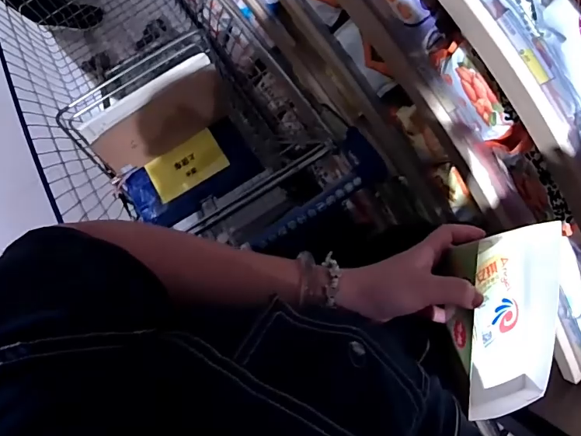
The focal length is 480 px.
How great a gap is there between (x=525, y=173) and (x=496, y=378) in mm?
272

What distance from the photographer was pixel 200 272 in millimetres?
326

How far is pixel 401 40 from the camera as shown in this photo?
0.63 meters

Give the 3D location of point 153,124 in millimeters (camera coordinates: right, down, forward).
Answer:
(-242, -165, 818)

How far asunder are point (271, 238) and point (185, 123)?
34.8 cm

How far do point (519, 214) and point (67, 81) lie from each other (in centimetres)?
114.8

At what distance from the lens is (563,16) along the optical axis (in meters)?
0.35

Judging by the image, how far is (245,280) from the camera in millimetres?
331

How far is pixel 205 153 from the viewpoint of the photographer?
0.92 metres

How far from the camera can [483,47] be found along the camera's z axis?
44.5cm

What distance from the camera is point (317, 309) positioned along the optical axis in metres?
0.33

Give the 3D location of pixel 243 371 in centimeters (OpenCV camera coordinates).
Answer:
(-1.8, 6.8, 20.3)

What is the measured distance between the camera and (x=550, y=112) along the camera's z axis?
16.87 inches

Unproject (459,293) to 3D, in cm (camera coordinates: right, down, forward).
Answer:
(11.9, 5.5, 31.9)

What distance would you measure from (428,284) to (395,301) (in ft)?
0.08

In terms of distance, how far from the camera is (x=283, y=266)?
13.60 inches
